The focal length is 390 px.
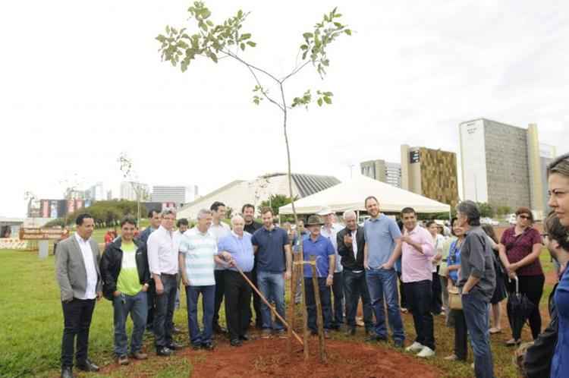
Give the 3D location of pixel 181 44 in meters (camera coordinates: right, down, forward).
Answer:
(-1.08, -1.52, 4.07)

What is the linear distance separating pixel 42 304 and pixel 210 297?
543 cm

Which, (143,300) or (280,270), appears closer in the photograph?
(143,300)

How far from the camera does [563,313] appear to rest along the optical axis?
4.20 ft

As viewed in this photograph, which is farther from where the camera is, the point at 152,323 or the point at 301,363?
the point at 152,323

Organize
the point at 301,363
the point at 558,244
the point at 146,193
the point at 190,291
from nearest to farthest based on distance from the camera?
the point at 558,244 → the point at 301,363 → the point at 190,291 → the point at 146,193

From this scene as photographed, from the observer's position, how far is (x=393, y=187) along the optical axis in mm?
12062

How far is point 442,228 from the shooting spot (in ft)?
29.2

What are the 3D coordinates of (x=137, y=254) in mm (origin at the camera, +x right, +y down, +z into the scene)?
(-1962, 877, 5188)

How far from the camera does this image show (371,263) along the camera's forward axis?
5.59 meters

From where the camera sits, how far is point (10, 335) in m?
6.04

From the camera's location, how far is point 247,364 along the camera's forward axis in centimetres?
473

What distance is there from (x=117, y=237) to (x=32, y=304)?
16.8 ft

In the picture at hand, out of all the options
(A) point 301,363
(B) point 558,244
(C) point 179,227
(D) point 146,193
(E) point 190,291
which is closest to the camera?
(B) point 558,244

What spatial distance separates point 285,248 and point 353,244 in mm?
1086

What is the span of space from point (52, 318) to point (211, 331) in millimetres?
3779

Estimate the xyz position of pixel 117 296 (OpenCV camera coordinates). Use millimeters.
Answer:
(-2129, 1372, 4961)

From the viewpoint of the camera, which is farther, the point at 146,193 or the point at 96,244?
the point at 146,193

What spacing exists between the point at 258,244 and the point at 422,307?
2.57m

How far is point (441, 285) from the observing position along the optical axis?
726 cm

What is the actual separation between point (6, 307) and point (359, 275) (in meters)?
7.63

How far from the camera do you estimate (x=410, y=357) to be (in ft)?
16.0

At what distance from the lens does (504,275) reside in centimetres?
535
